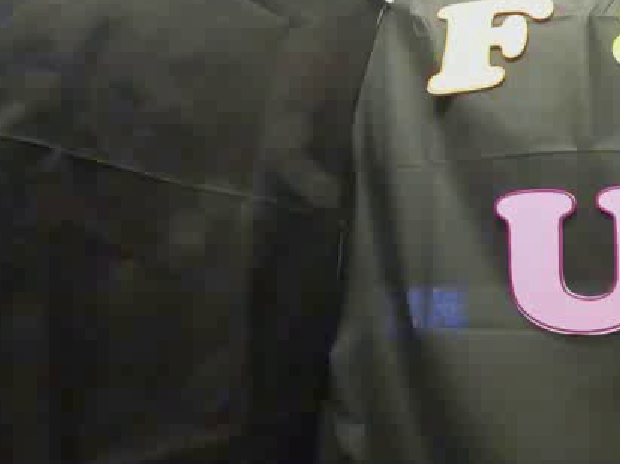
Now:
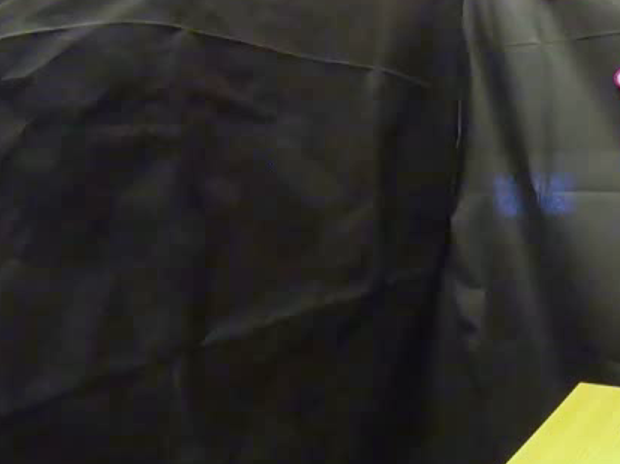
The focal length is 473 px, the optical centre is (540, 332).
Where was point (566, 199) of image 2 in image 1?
[445, 335]
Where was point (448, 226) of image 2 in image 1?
[327, 361]
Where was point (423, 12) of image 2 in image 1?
[310, 129]
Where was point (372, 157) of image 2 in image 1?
[244, 293]
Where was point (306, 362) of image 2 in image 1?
out of view
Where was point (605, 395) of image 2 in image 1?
out of view
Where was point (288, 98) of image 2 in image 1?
[161, 231]
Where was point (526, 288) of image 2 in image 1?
[402, 422]
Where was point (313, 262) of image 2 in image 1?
[183, 407]
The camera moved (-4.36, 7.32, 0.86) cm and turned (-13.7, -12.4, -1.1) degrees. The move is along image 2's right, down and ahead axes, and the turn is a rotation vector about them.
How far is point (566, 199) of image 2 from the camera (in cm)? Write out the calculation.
In image 1: (445, 335)
Lens distortion: too large to triangulate
Estimated depth ≈ 85.7 cm
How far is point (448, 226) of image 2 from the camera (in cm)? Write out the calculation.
In image 1: (327, 361)
Lens distortion: too large to triangulate
Estimated depth ≈ 84.3 cm
